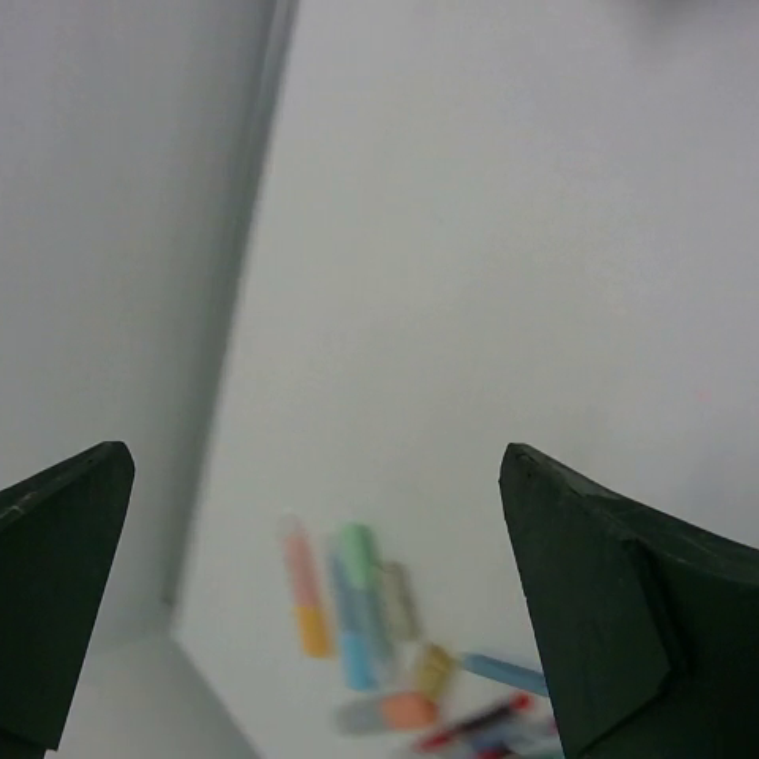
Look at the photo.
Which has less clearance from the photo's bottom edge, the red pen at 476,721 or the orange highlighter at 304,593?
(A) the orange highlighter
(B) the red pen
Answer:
B
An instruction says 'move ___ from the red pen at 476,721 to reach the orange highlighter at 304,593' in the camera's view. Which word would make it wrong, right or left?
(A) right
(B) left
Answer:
A
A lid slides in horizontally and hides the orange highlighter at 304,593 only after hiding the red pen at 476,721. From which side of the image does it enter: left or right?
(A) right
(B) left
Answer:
A
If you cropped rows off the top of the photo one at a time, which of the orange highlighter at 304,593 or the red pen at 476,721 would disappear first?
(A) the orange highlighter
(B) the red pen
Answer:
A
